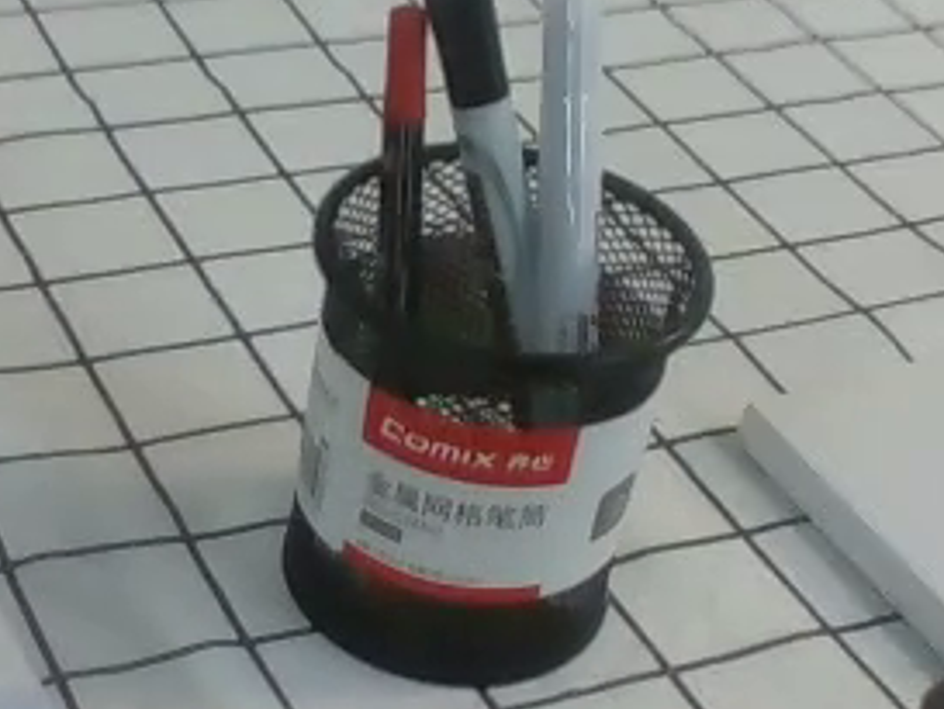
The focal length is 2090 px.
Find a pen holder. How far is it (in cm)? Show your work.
Location: (465, 479)
Endpoints: (312, 390), (642, 452)
Apparent span = sqrt((642 - 312)^2 + (452 - 390)^2) = 336 px
Physical span ≈ 7.5 cm
Depth = focal length * physical span / apparent span = 2090 * 7.5 / 336 = 46.7 cm
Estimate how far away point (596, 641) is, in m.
0.514
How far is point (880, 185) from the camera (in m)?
0.700
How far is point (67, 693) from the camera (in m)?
0.484
